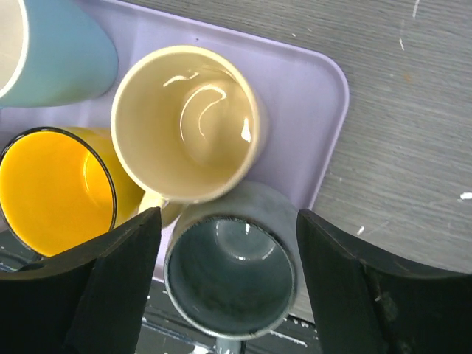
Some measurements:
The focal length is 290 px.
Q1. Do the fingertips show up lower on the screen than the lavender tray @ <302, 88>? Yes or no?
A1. Yes.

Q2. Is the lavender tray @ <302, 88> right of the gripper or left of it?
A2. right

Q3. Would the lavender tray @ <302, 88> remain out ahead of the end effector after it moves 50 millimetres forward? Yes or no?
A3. Yes.

